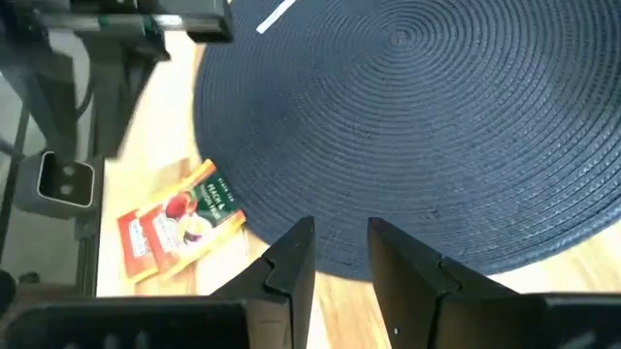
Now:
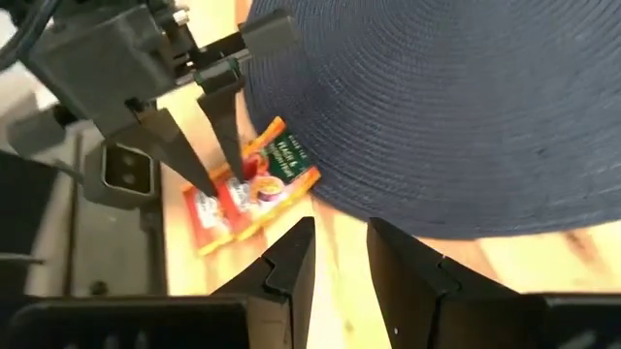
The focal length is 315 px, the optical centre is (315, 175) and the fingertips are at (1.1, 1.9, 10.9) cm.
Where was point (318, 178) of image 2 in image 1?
[243, 222]
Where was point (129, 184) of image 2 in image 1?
[66, 195]
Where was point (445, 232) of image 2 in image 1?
[351, 272]
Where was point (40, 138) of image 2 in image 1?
out of view
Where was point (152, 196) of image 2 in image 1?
[91, 207]
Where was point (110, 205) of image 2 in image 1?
[43, 213]
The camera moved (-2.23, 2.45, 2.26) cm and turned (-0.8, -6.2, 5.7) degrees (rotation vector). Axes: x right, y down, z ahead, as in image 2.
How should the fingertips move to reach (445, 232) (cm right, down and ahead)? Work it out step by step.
In image 1: (351, 272)
Lens distortion: small
With the camera's turn undone = (351, 272) rotated by (0.8, 6.2, -5.7) degrees = (395, 263)
Parallax in x = 395 - 445 = -50 px
Pixels from centre = 395 - 315 = 80 px
Depth = (focal length * move right - pixels from centre * move ahead) / parallax = (315 * (-2.23) - 80 * 2.26) / (-50) = (-702.45 - 180.8) / (-50) = -883.25 / (-50) = 17.7 cm
Right of the camera = (x - centre x) * depth / focal length = (445 - 315) * 17.7 / 315 = 7.3 cm
Down from the camera = (y - centre y) * depth / focal length = (232 - 175) * 17.7 / 315 = 3.2 cm
Offset = (right, down, depth) - fingertips = (7.3, 3.2, 17.7) - (1.1, 1.9, 10.9) = (6.2, 1.3, 6.8) cm
Would closing now pinch that exact spot? no
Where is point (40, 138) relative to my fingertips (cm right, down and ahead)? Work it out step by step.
In image 1: out of view, so can't triangulate
Depth by eye ≈ 18.0 cm
Right of the camera ≈ -16.0 cm
Down from the camera ≈ -2.2 cm
Offset = (right, down, depth) - fingertips = (-16.0, -2.2, 18.0) - (1.1, 1.9, 10.9) = (-17.1, -4.1, 7.1) cm
Would closing now pinch that exact spot? no
